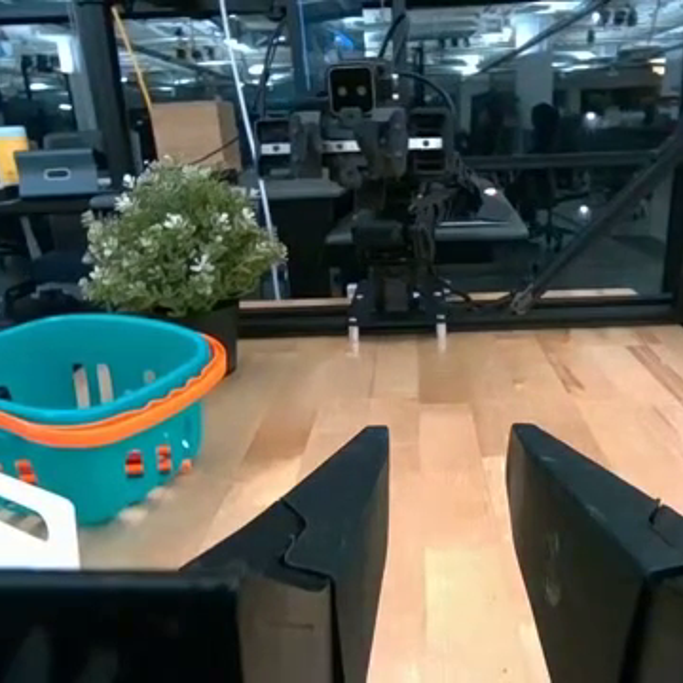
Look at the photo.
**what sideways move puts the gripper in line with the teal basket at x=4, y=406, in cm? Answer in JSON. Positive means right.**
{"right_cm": -24.7}

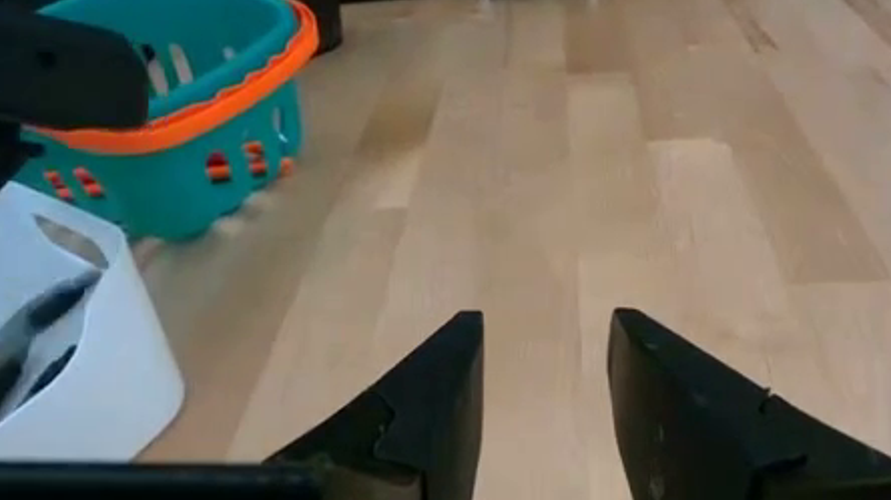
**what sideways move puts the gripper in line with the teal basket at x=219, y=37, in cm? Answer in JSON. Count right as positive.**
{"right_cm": -19.9}

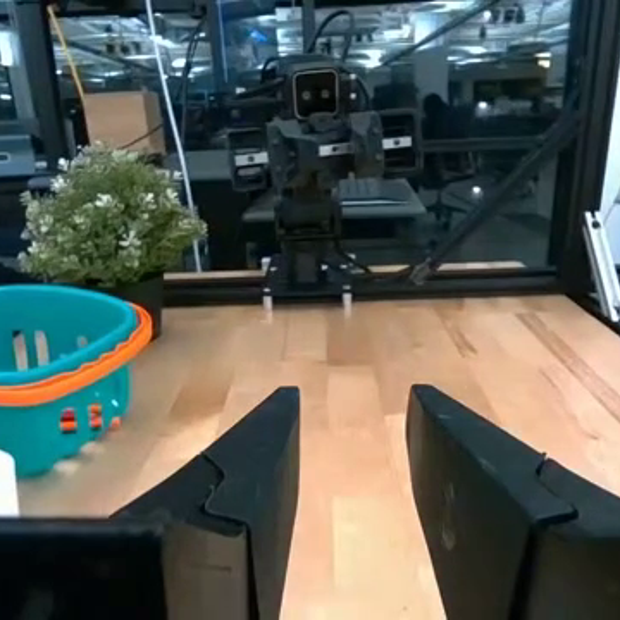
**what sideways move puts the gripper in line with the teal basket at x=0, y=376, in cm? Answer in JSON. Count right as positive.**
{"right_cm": -21.1}

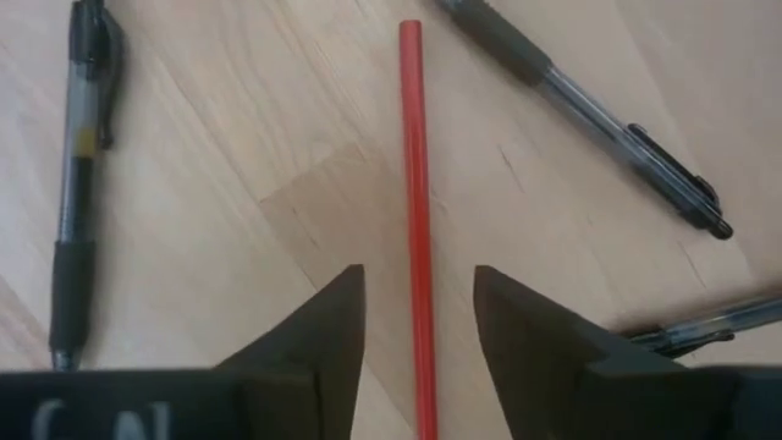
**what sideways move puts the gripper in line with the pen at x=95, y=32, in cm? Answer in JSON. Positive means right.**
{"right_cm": -10.6}

